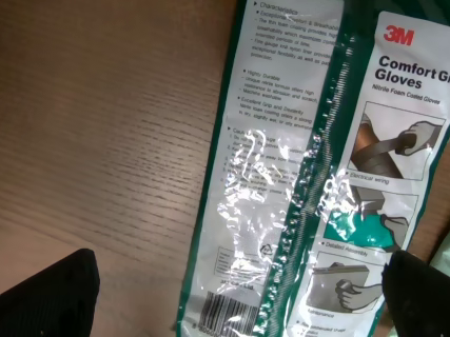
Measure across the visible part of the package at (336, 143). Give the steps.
True size ≈ 12.9 cm
Edge pixels: (216, 120), (436, 163)
Size in the image = √((436 - 216)² + (163 - 120)²) = 224 px
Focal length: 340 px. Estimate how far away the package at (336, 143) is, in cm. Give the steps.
Depth = focal length · true size / size in the image = 340 · 12.9 / 224 = 19.6 cm
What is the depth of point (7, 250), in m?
0.241
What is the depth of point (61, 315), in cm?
8.0
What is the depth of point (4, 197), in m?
0.230
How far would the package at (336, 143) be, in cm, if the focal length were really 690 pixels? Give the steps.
Depth = focal length · true size / size in the image = 690 · 12.9 / 224 = 39.7 cm
